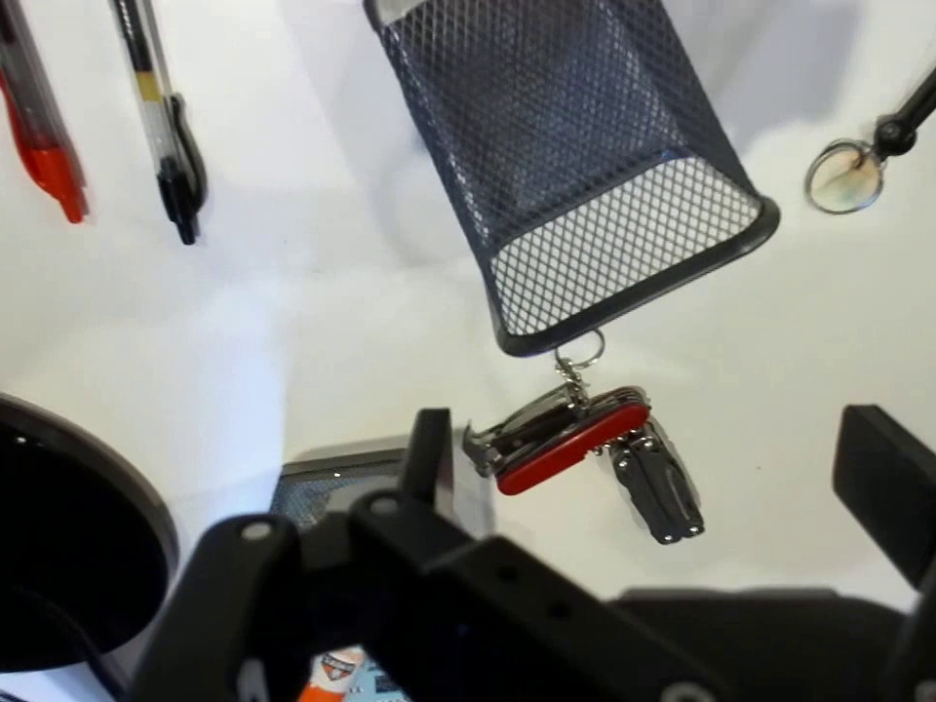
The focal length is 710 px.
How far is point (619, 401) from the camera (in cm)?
36.3
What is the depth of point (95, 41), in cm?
23.5
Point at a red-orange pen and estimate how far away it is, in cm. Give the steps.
Position in the image: (43, 147)
Edges: (8, 117), (53, 101)
Span in pixels = sqrt((53 - 8)**2 + (117 - 101)**2) = 48 px
Physical span ~ 1.5 cm
Depth = focal length * physical span / span in pixels = 710 * 1.5 / 48 = 22.2 cm
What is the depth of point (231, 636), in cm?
8.7
